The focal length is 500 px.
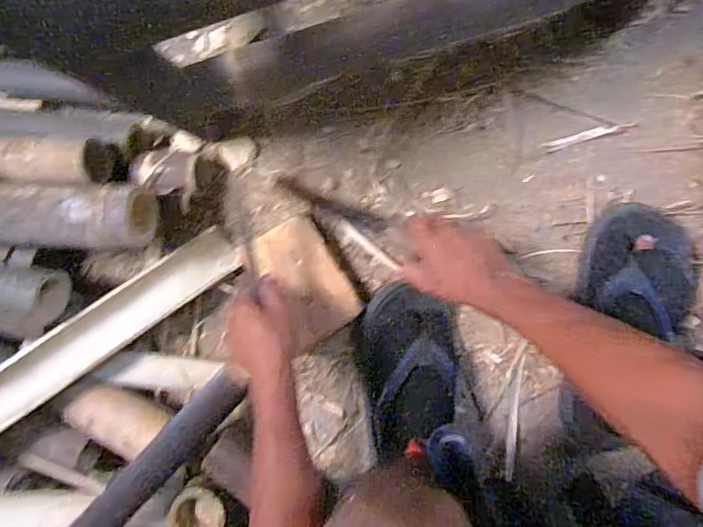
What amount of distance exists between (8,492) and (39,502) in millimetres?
45

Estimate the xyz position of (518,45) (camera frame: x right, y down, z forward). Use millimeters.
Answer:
(222, -292, 650)

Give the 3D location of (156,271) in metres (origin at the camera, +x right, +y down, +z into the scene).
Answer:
(-0.288, 0.008, 0.728)

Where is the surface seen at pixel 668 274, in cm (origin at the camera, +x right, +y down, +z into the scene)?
(37.3, 0.9, 61.5)

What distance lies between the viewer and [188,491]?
0.69 metres

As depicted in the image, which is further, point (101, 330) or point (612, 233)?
point (101, 330)

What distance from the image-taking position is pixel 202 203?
721mm

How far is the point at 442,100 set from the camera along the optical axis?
67.6cm

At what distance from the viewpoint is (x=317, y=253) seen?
683mm

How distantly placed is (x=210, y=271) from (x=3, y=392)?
305 mm

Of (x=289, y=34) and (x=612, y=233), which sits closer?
(x=612, y=233)

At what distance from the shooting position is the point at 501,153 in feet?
2.21

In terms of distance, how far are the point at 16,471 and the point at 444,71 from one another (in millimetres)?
791

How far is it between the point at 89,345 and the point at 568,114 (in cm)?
72.6

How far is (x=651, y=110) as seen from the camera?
0.65 m

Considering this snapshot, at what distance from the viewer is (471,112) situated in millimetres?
674

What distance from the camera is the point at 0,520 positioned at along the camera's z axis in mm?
681

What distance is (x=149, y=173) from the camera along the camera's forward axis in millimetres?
676

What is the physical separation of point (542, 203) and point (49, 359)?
69.6cm

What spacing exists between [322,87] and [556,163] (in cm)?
33.6
